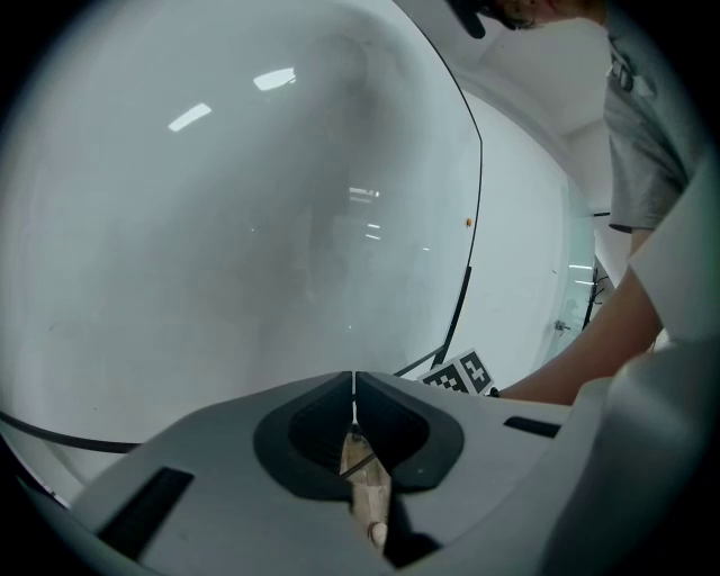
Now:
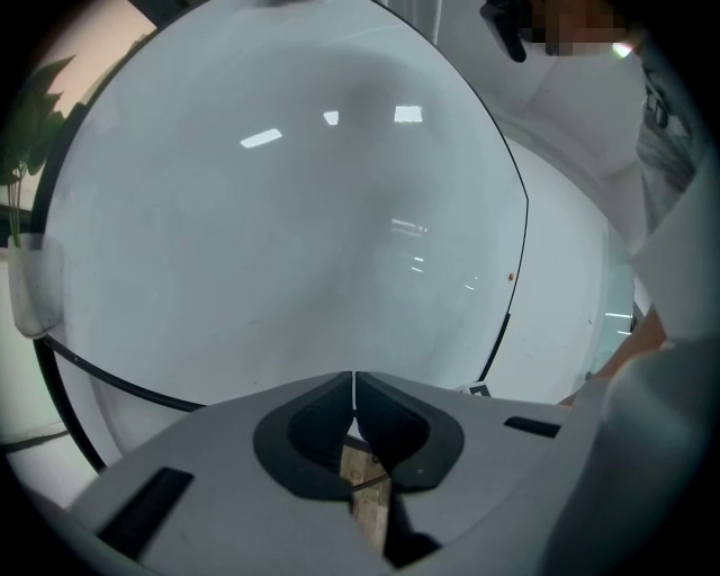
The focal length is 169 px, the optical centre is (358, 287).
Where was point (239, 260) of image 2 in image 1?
out of view
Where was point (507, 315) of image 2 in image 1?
[468, 268]
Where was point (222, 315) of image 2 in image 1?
out of view
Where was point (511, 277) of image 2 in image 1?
[468, 222]
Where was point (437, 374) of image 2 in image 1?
[384, 354]
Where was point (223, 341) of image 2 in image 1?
out of view
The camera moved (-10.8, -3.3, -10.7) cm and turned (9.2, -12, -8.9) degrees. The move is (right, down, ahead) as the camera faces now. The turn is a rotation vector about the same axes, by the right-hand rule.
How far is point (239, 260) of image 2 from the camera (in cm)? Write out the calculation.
Match in image 1: out of view, so can't triangulate
Depth by eye ≈ 14.3 cm
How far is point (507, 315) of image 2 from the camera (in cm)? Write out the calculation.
Match in image 1: (468, 268)
Lens distortion: too large to triangulate
Depth by eye ≈ 57.1 cm
